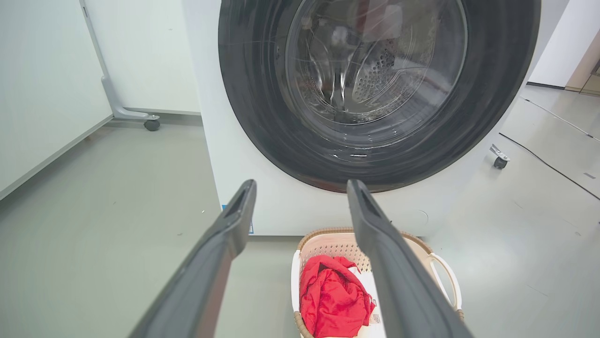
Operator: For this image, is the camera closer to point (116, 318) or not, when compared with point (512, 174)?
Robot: Yes
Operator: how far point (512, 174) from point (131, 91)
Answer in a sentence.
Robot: The actual distance between point (512, 174) and point (131, 91) is close to 197.5 cm.
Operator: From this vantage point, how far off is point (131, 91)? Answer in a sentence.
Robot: The estimated depth of point (131, 91) from the camera is 118.7 cm.
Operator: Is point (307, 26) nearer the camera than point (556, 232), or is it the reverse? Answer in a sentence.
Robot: Of the two, point (307, 26) and point (556, 232), the one nearest the camera is point (307, 26).
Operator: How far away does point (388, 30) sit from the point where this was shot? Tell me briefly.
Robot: Point (388, 30) has a depth from the camera of 38.5 cm.
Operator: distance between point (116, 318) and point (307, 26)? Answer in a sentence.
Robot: In the real scene, point (116, 318) and point (307, 26) are separated by 70.8 cm, point to point.
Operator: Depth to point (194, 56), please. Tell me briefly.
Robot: The image puts point (194, 56) at a depth of 35.9 cm.
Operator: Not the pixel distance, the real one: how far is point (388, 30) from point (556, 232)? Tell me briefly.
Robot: The distance of point (388, 30) from point (556, 232) is about 98.5 cm.
